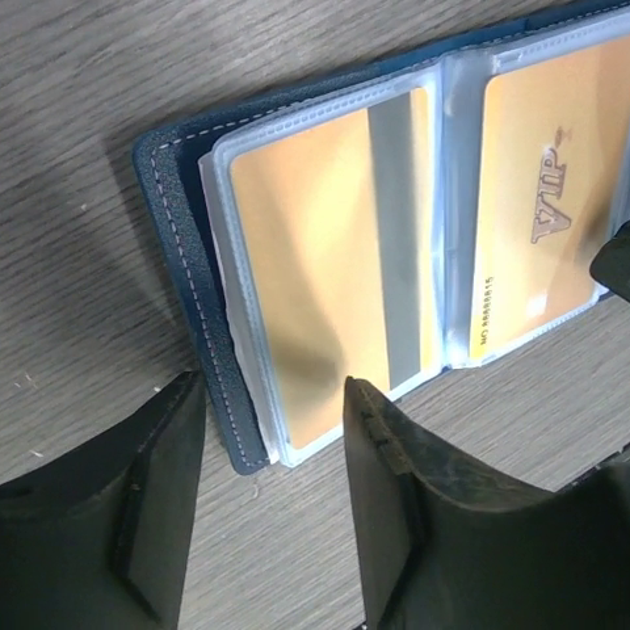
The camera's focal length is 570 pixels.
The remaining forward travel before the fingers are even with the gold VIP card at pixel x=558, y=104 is 5 centimeters.
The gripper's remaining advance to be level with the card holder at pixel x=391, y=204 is 3 centimeters.
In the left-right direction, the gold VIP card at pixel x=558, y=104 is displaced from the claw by 8 centimeters right.
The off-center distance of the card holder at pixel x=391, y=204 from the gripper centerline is 3 centimeters right.
